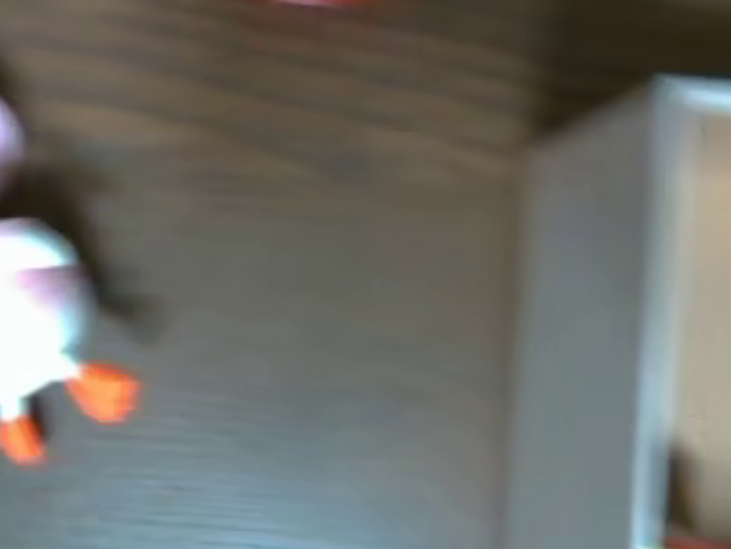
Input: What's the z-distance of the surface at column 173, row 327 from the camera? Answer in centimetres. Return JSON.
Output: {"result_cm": 27.9}
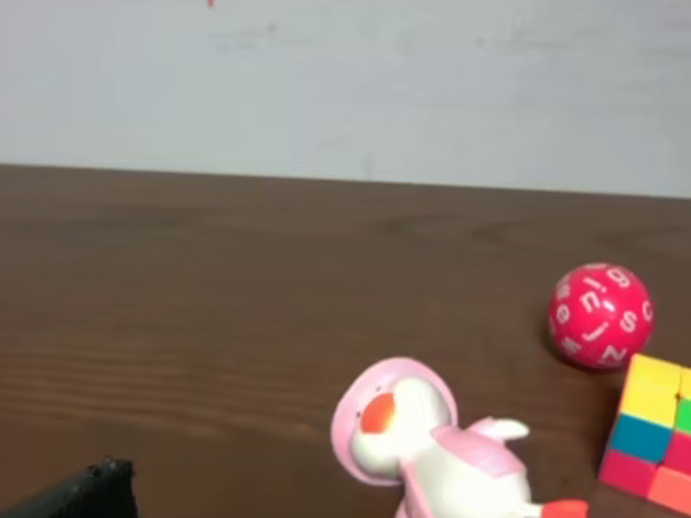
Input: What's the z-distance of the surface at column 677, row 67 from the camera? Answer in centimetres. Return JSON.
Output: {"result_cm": 51.5}
